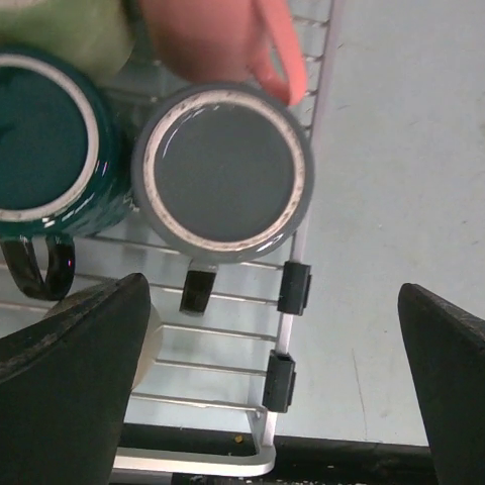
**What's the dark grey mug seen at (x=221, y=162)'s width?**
approx. 7.9 centimetres

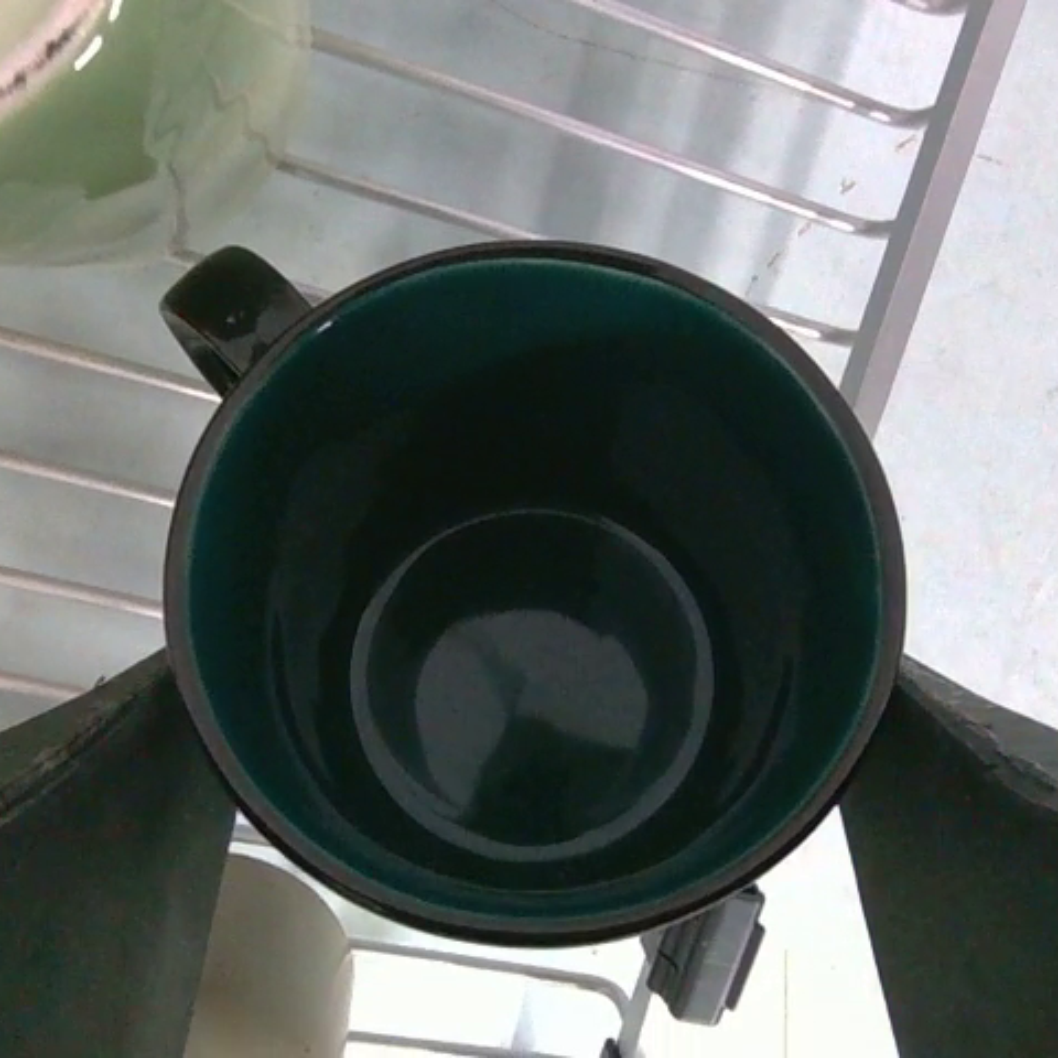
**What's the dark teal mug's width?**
approx. 8.4 centimetres

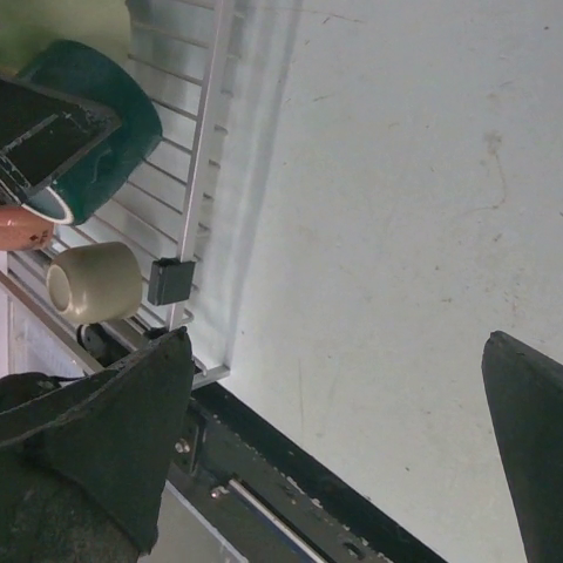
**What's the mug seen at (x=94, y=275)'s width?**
approx. 7.1 centimetres

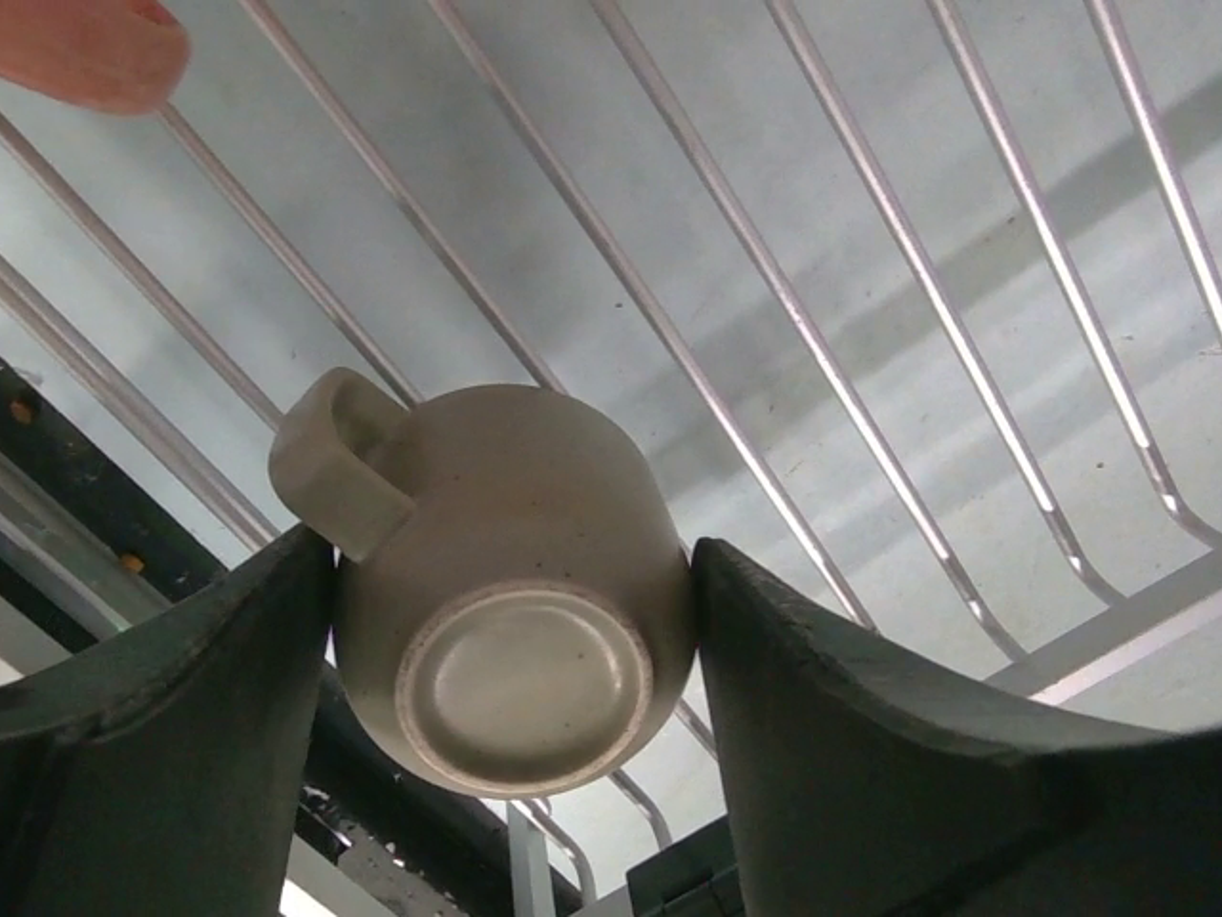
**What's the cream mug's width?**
approx. 5.5 centimetres

